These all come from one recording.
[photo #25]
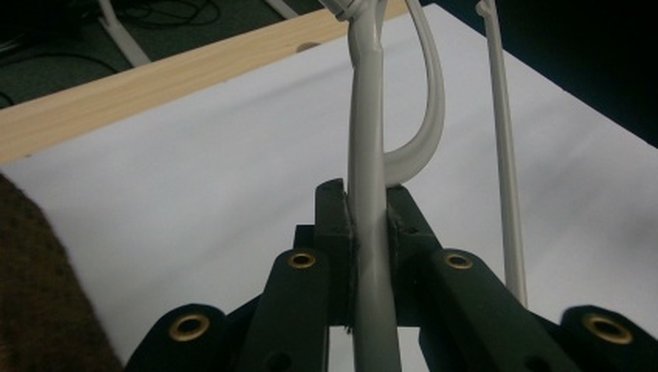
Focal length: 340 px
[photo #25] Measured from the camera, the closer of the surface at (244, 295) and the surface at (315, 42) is the surface at (244, 295).
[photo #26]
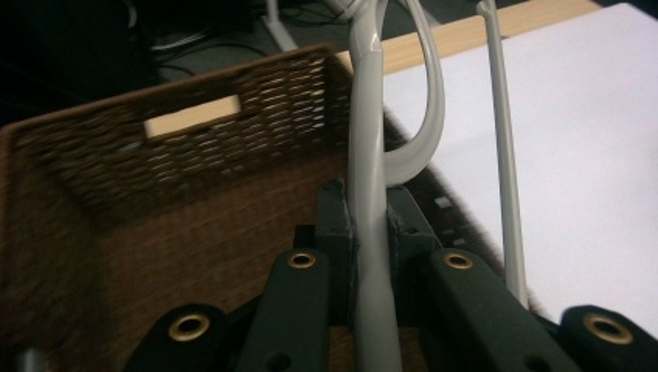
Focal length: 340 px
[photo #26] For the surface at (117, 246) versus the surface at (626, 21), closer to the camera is the surface at (117, 246).
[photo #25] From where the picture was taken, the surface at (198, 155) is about 0.332 m away.
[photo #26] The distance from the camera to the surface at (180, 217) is 0.337 m.
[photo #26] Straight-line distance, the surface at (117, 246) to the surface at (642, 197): 0.547 m.
